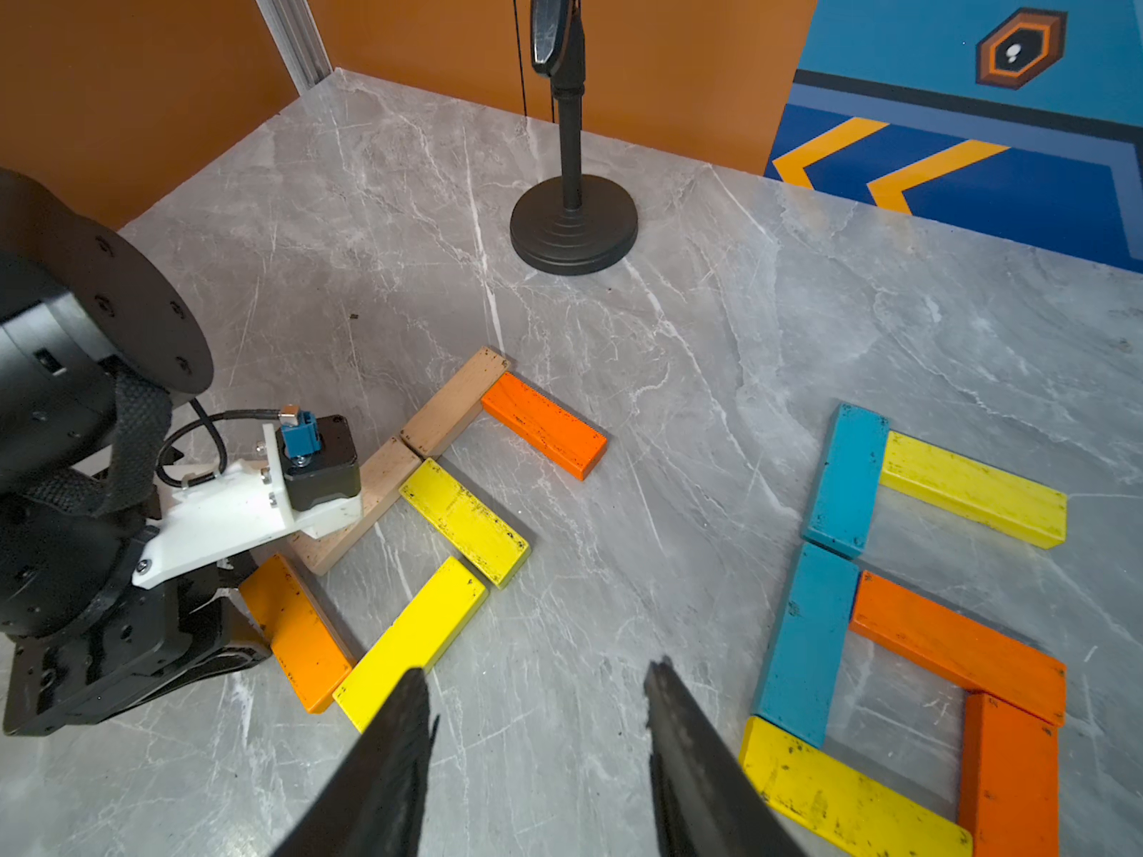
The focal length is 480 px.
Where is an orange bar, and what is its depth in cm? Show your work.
Location: (544, 433)
Opposite edges: (493, 385), (599, 461)
Size in pixels = sqrt((599 - 493)^2 + (461 - 385)^2) = 130 px
Real size ≈ 9.2 cm
Distance = focal length * real size / size in pixels = 480 * 9.2 / 130 = 34.0 cm
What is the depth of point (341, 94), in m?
0.62
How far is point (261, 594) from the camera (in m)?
0.29
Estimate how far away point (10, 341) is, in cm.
12.8
